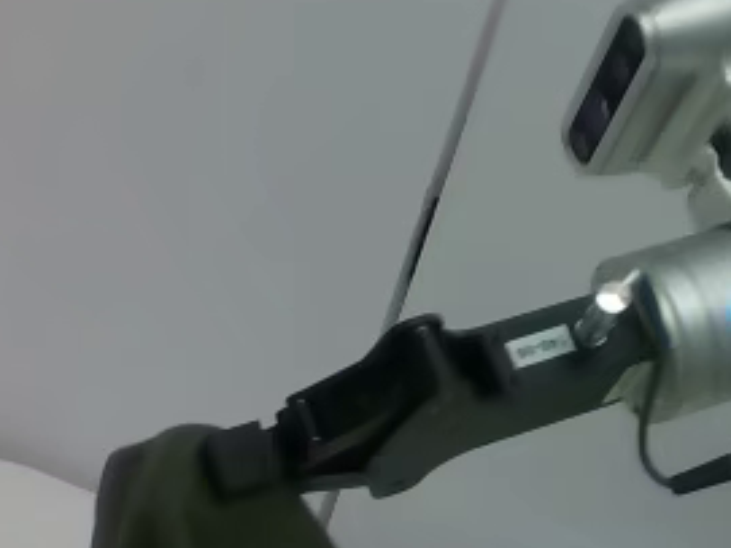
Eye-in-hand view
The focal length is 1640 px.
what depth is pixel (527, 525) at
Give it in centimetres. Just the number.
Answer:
81.3
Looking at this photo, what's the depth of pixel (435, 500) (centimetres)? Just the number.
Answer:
82.6
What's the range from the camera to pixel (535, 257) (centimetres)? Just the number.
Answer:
81.7
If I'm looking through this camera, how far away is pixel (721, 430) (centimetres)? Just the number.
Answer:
78.9
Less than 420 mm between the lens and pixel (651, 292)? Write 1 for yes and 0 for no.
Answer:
0
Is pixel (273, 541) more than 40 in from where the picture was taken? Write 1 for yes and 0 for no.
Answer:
0
